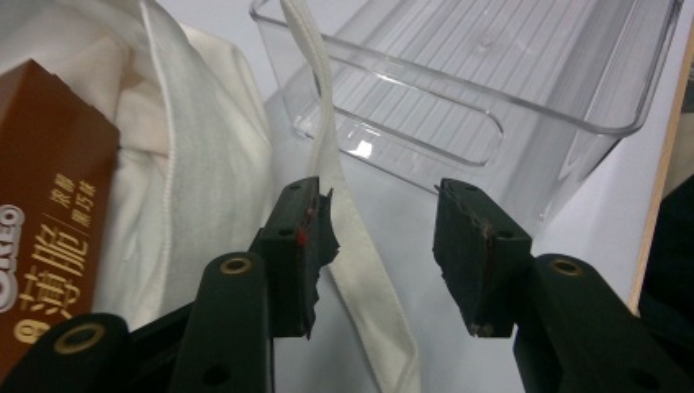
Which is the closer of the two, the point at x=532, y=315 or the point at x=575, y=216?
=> The point at x=532, y=315 is nearer.
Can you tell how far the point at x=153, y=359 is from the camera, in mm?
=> 63 millimeters, roughly.
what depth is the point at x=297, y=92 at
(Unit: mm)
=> I'd estimate 198 millimeters.
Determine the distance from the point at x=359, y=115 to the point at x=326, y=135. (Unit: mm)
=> Around 76 millimeters.
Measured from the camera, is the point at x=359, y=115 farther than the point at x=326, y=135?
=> Yes.
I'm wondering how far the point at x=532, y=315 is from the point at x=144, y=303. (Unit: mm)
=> Best guess: 167 millimeters.
